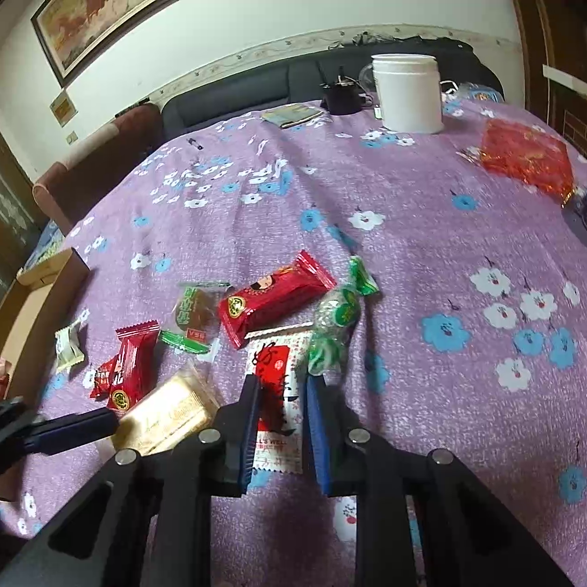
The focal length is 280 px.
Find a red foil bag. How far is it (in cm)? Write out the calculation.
Location: (277, 294)
Endpoints: (225, 328), (321, 266)
Size in pixels = √((321 - 225)² + (328 - 266)²) = 114 px
Real size ≈ 6.7 cm
Depth = focal length × real size / size in pixels = 280 × 6.7 / 114 = 16.5 cm
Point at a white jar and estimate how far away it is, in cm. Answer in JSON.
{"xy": [416, 94], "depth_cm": 21.7}
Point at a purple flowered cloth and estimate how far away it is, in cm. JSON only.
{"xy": [498, 347], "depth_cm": 11.1}
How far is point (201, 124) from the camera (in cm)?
124.1
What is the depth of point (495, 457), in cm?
8.3
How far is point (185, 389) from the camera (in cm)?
13.9
